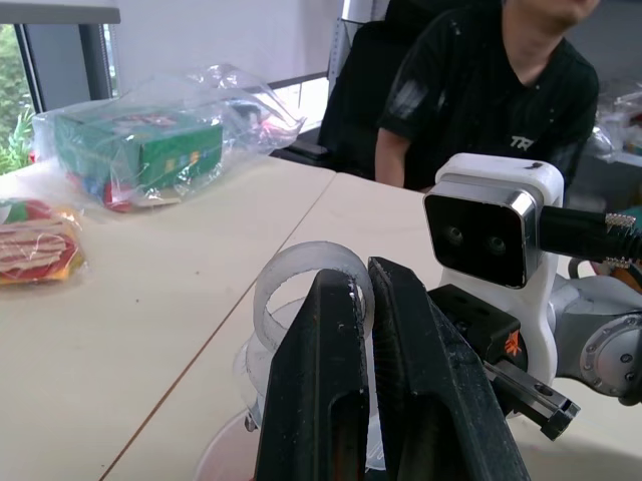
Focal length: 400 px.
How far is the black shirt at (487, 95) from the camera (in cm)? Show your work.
True span ≈ 47.1 cm
Opposite edges: (388, 100), (598, 91)
Span in pixels = √((598 − 388)² + (100 − 91)²) = 210 px
Depth = focal length × true span ÷ span in pixels = 400 × 47.1 ÷ 210 = 89.7 cm
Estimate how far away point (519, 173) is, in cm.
13.7
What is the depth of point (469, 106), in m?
0.887
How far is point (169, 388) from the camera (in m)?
0.277
